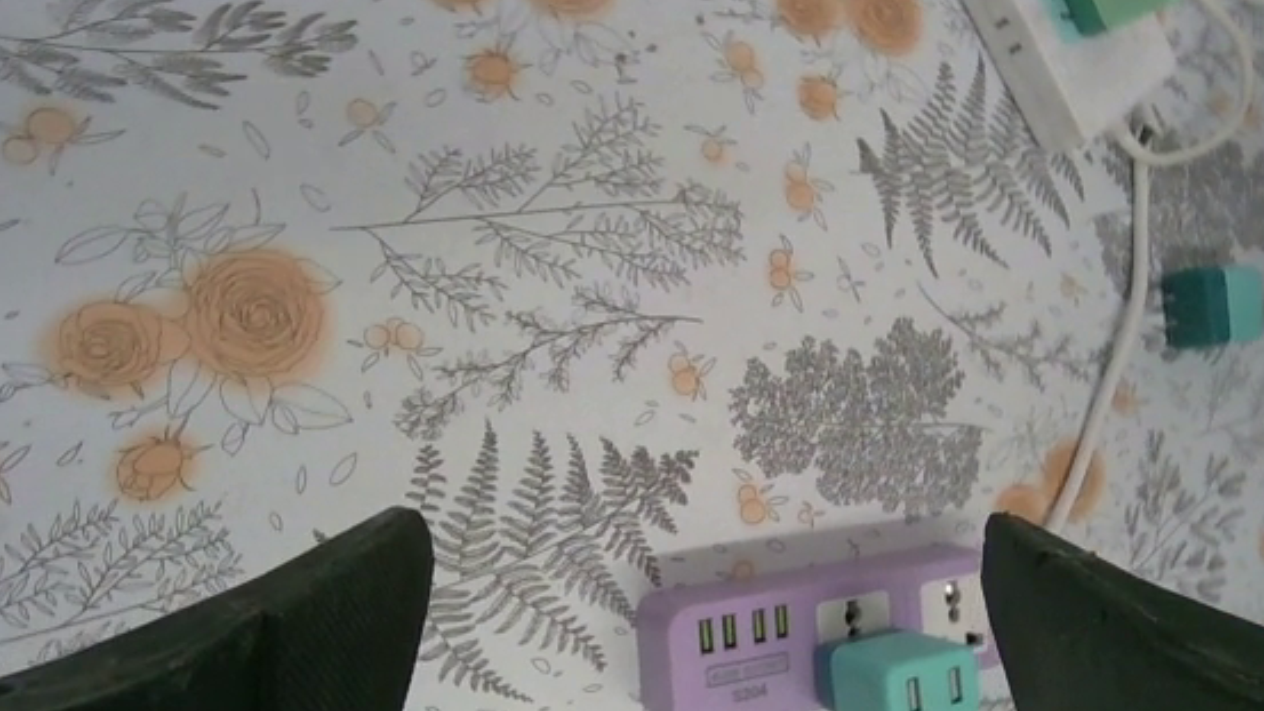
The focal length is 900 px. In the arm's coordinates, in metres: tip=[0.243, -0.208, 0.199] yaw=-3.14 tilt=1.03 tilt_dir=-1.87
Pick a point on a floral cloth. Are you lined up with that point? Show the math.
Floral cloth: at (595, 213)
Spot straight below the gripper: (469, 511)
Gap right in the picture ~ 0.042 m
Gap up in the picture ~ 0.112 m
Picture right, in the arm's axes = (cos(yaw), sin(yaw)) = (cos(-3.14), sin(-3.14)) = (-1.000, -0.002)
Picture up, in the arm's axes = (-sin(yaw), cos(yaw)) = (0.002, -1.000)
Move = gap right * picture right + gap up * picture up = 0.042 * (-1.000, -0.002) + 0.112 * (0.002, -1.000) = (-0.042, -0.112) m
Target = tip + move = (0.243, -0.208) + (-0.042, -0.112) = (0.201, -0.320) m
Length of the move = sqrt((-0.042)**2 + (-0.112)**2) = 0.120 m
Lined up (within 0.02 m)? 0.120 >= 0.02, so no
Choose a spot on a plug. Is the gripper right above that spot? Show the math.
Plug: at (899, 682)
Spot straight below the gripper: (469, 511)
Gap right in the picture ~ 0.129 m
Gap up in the picture ~ -0.056 m
Picture right, in the arm's axes = (cos(yaw), sin(yaw)) = (cos(-3.14), sin(-3.14)) = (-1.000, -0.002)
Picture up, in the arm's axes = (-sin(yaw), cos(yaw)) = (0.002, -1.000)
Move = gap right * picture right + gap up * picture up = 0.129 * (-1.000, -0.002) + (-0.056) * (0.002, -1.000) = (-0.129, 0.056) m
Target = tip + move = (0.243, -0.208) + (-0.129, 0.056) = (0.114, -0.152) m
Length of the move = sqrt((-0.129)**2 + 0.056**2) = 0.141 m
Lined up (within 0.02 m)? 0.141 >= 0.02, so no
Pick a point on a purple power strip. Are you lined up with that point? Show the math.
Purple power strip: at (721, 675)
Spot straight below the gripper: (469, 511)
Gap right in the picture ~ 0.086 m
Gap up in the picture ~ -0.059 m
Picture right, in the arm's axes = (cos(yaw), sin(yaw)) = (cos(-3.14), sin(-3.14)) = (-1.000, -0.002)
Picture up, in the arm's axes = (-sin(yaw), cos(yaw)) = (0.002, -1.000)
Move = gap right * picture right + gap up * picture up = 0.086 * (-1.000, -0.002) + (-0.059) * (0.002, -1.000) = (-0.086, 0.059) m
Target = tip + move = (0.243, -0.208) + (-0.086, 0.059) = (0.157, -0.149) m
Length of the move = sqrt((-0.086)**2 + 0.059**2) = 0.104 m
Lined up (within 0.02 m)? 0.104 >= 0.02, so no
